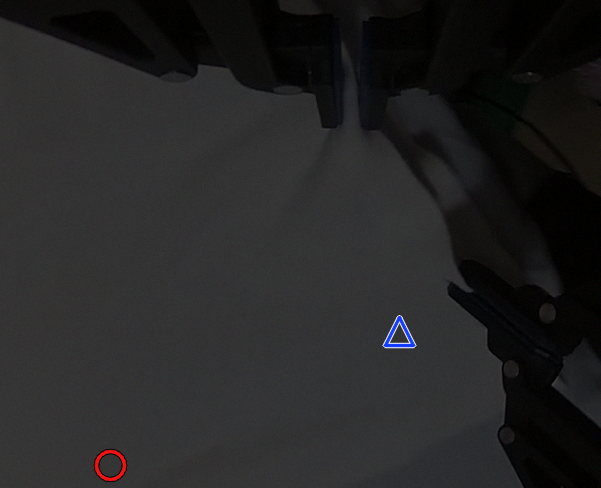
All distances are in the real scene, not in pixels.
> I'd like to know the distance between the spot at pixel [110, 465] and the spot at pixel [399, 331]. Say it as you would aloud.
Two hundred four millimetres
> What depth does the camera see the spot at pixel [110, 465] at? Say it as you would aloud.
Two hundred ninety-nine millimetres
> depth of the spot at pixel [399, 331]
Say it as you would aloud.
Two hundred seventy-nine millimetres
